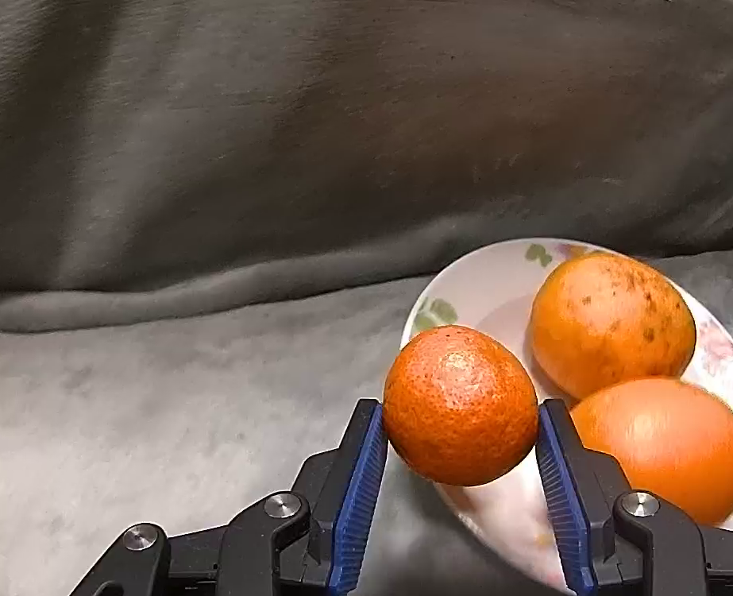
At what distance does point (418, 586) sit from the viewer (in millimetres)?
148

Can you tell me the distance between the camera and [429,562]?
6.08 inches

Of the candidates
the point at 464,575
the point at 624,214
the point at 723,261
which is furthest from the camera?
the point at 723,261

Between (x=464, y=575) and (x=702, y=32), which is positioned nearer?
(x=464, y=575)

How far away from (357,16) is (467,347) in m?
0.114

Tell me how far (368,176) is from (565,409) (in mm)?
132

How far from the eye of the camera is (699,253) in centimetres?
30.0

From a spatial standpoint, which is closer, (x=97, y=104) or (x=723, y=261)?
(x=97, y=104)

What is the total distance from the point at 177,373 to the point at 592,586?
0.178m

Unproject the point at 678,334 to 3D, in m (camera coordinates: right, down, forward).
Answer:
(0.122, 0.015, 0.164)

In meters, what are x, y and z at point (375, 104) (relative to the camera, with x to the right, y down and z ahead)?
(0.001, -0.072, 0.174)

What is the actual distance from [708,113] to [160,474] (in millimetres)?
322

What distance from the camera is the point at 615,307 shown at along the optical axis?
0.552 ft

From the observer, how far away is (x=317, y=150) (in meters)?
0.184

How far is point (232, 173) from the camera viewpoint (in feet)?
0.598

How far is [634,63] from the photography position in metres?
0.183

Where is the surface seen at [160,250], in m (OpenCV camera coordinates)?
(-0.094, -0.020, 0.207)

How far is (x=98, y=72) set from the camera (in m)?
0.146

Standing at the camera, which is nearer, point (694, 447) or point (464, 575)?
point (694, 447)

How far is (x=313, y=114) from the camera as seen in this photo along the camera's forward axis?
17.0 centimetres

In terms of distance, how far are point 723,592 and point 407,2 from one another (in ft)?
0.606

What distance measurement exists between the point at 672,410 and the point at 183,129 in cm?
19.2

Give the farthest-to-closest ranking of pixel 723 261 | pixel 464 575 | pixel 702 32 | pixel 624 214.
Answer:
pixel 723 261 → pixel 624 214 → pixel 702 32 → pixel 464 575
